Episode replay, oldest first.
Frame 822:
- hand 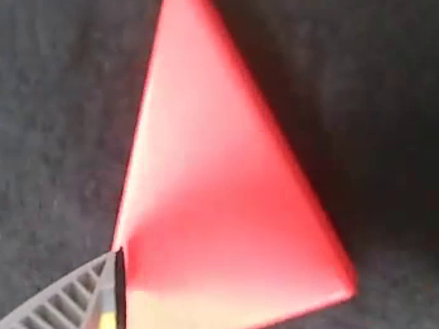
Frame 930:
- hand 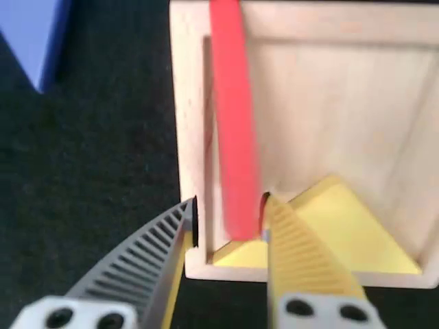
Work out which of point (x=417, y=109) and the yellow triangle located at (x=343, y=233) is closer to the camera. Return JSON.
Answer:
{"result": "point (x=417, y=109)"}
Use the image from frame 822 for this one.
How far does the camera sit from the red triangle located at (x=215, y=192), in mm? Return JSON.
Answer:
{"result_mm": 117}
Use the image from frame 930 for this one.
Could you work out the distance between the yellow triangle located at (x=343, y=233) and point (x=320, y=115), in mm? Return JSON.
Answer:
{"result_mm": 56}
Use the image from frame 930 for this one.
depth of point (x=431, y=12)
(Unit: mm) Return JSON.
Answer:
{"result_mm": 96}
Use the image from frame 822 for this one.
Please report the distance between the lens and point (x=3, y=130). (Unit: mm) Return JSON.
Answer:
{"result_mm": 140}
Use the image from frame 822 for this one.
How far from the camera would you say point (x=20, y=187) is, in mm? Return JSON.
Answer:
{"result_mm": 144}
